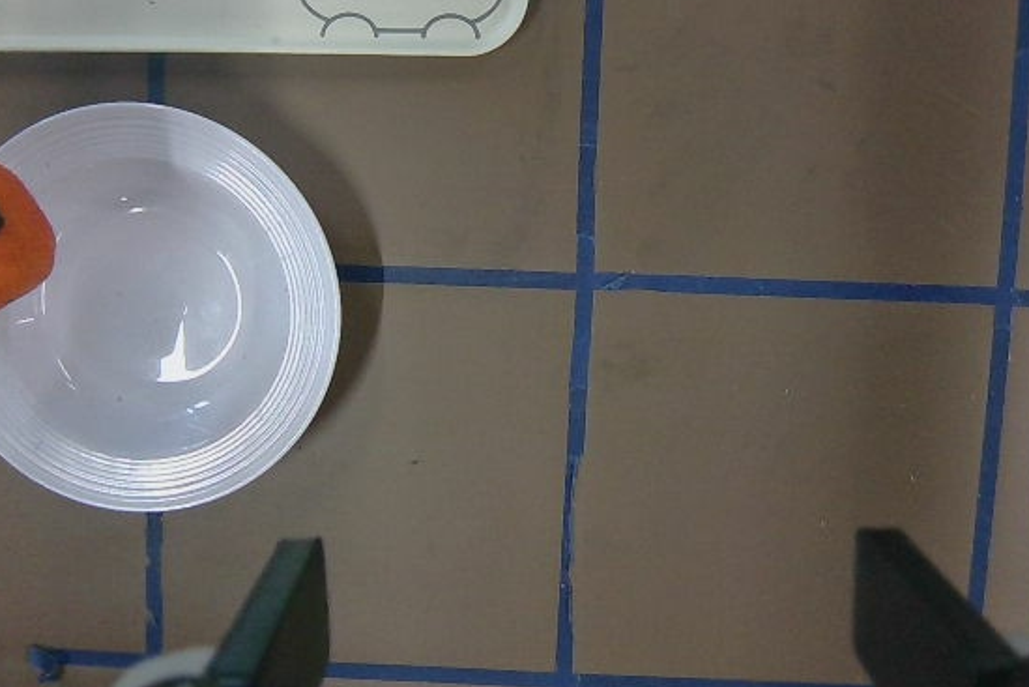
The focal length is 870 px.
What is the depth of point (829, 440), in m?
0.500
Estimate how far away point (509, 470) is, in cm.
50.5
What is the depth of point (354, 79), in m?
0.486
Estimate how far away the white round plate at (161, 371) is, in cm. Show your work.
True size ≈ 22.2 cm
Edges: (83, 502), (210, 122)
Size in pixels = sqrt((210 - 83)^2 + (502 - 122)^2) = 401 px
Depth = focal length * true size / size in pixels = 870 * 22.2 / 401 = 48.2 cm
